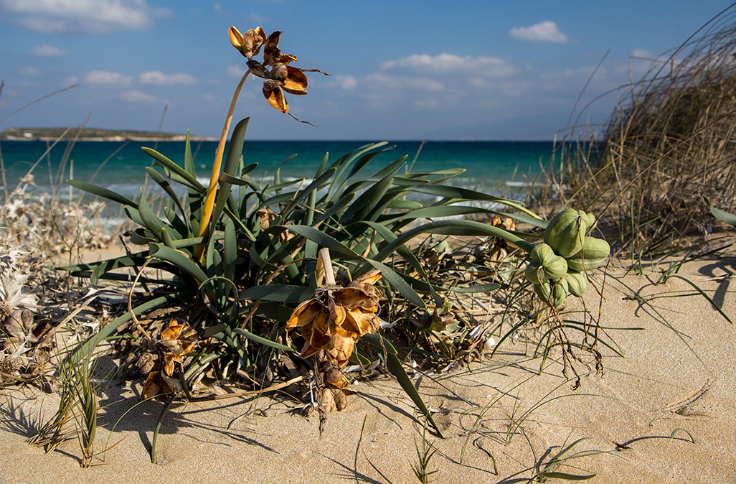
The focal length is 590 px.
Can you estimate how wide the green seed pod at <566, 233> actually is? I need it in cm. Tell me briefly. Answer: I'd estimate 2.7 centimetres.
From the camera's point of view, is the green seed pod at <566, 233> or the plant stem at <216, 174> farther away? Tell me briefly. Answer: The plant stem is more distant.
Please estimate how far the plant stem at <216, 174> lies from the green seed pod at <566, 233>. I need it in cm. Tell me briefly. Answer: 32.0 centimetres
